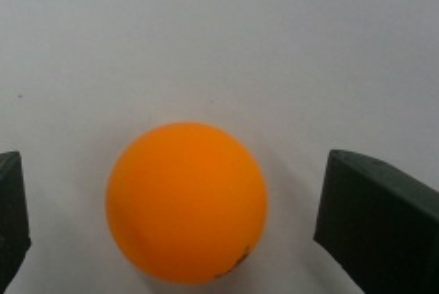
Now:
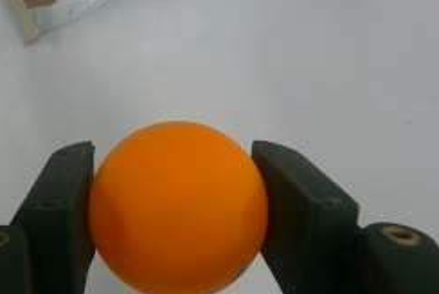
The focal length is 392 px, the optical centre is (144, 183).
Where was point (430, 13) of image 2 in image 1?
out of view
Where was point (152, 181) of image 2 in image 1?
moved
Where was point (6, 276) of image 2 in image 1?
on the gripper
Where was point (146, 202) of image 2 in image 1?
moved
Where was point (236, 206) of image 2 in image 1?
moved
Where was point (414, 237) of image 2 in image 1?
on the gripper
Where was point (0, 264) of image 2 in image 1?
on the gripper
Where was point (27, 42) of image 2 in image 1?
out of view
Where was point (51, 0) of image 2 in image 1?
out of view
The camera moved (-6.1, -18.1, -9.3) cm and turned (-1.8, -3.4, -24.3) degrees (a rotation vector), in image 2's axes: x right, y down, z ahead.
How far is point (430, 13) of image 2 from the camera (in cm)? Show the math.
Match in image 1: out of view, so can't triangulate
Depth ≈ 21.9 cm
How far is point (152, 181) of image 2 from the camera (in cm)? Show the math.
Match in image 1: it moved, so can't triangulate
Depth ≈ 8.9 cm
